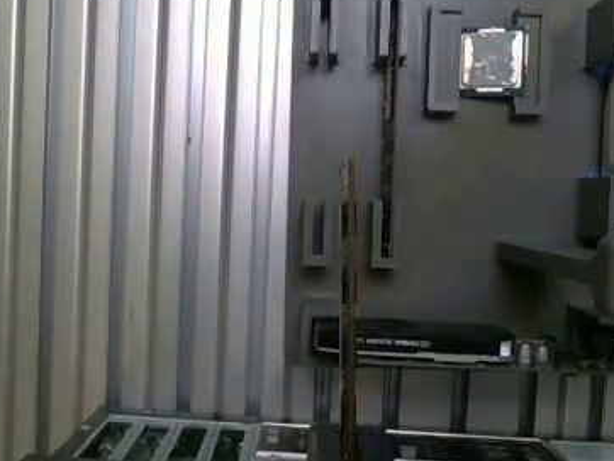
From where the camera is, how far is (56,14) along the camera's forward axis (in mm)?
368

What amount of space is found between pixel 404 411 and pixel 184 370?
12.7 cm

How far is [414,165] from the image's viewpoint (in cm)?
36.9

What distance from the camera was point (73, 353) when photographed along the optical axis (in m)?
0.38

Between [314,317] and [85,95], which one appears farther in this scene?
[85,95]

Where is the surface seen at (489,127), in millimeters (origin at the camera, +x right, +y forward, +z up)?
(100, 368, 56)

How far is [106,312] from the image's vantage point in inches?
14.74

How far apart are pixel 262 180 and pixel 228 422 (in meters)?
0.14

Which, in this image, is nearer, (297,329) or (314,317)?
(314,317)

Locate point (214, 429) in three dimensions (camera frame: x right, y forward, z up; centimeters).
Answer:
(-5.0, 35.8, -10.7)

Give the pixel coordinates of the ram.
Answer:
(348, 249)

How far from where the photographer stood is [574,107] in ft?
1.21

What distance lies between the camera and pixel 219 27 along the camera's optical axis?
37.0 centimetres

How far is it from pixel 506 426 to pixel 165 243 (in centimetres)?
22.0

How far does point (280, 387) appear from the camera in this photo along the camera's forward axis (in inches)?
14.88

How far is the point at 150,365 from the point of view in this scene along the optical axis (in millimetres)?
376

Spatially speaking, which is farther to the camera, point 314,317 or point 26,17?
point 26,17

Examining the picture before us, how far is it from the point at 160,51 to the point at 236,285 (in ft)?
0.45
